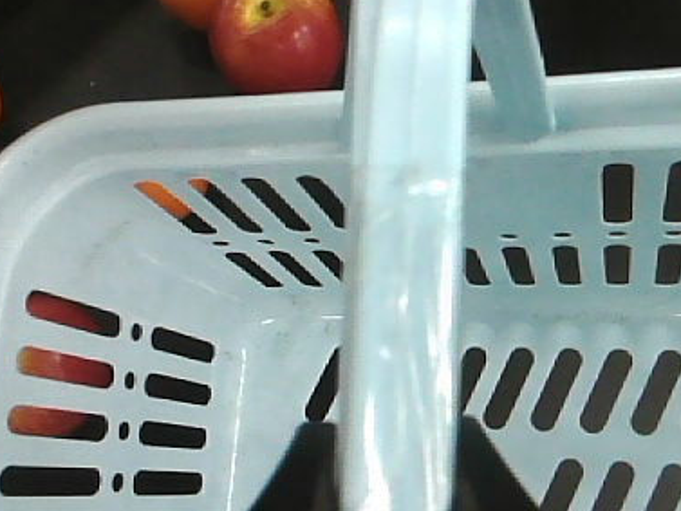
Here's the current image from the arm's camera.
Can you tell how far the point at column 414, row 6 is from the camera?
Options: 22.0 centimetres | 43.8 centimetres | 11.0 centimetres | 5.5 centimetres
11.0 centimetres
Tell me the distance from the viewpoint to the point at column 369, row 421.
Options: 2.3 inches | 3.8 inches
3.8 inches
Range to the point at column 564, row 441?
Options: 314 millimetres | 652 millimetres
314 millimetres
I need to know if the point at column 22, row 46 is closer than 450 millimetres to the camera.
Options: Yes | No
No
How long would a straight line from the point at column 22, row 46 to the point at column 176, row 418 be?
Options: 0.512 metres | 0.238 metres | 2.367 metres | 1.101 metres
0.512 metres
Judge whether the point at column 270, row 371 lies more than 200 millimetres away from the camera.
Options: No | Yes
Yes
